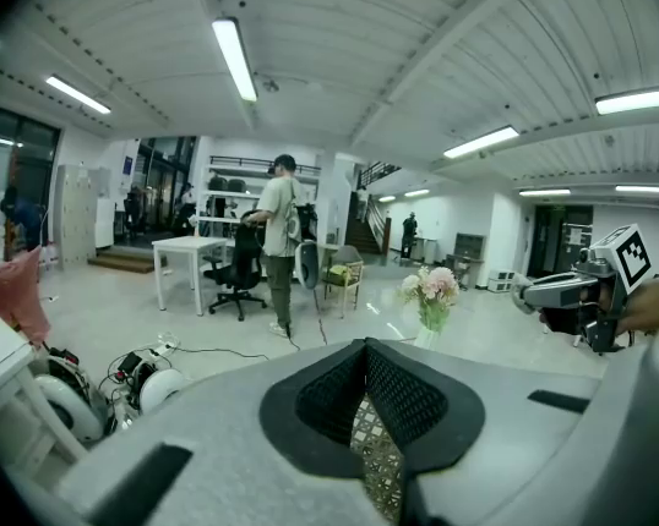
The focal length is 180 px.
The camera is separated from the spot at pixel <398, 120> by 2.25 meters.
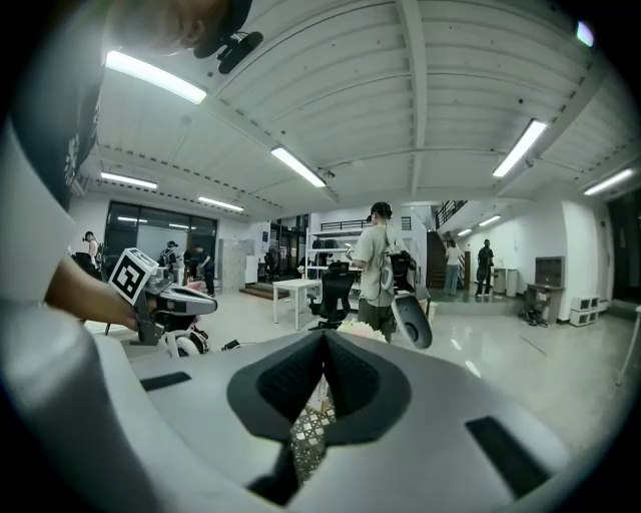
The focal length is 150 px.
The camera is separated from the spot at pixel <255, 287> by 5.08 meters.
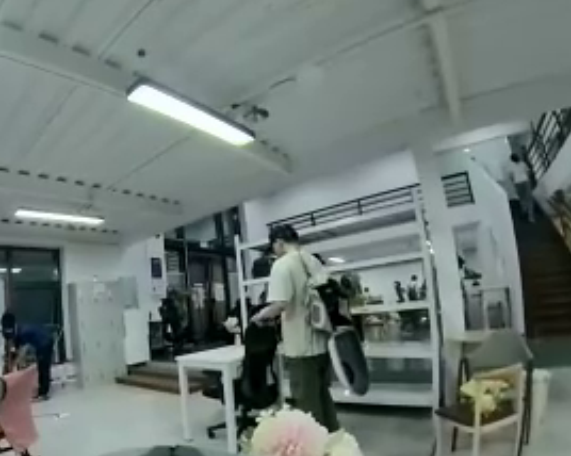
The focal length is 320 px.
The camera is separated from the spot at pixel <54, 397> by 3.37 meters.
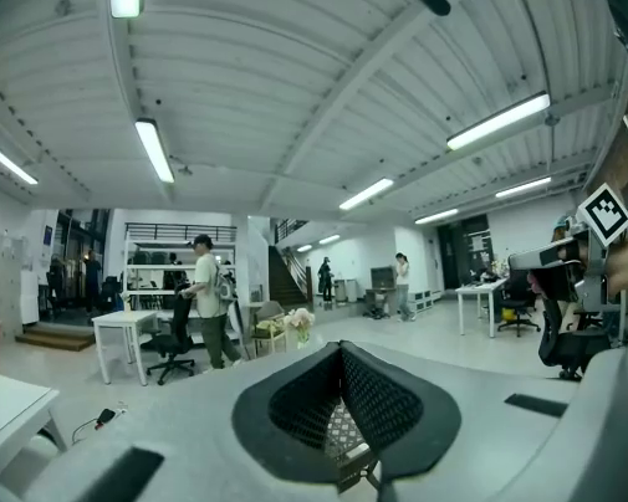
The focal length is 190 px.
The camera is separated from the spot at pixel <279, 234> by 6.44 meters.
